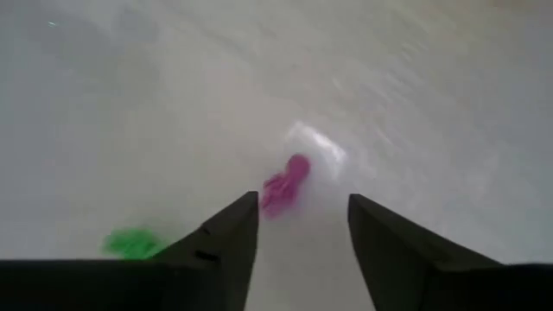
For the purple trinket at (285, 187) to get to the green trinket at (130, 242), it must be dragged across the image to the left.
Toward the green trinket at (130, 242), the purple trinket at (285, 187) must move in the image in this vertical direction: down.
